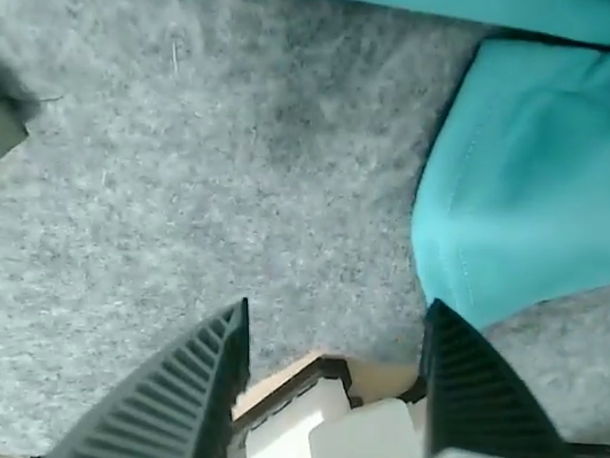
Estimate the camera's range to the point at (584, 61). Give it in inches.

approx. 5.8 inches

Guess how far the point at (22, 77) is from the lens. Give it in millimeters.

approx. 135 millimeters

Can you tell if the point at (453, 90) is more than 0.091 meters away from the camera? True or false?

true

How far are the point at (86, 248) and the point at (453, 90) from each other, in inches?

approx. 4.9 inches

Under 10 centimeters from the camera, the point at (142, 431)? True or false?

true

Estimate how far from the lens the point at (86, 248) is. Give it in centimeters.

approx. 16.8 centimeters

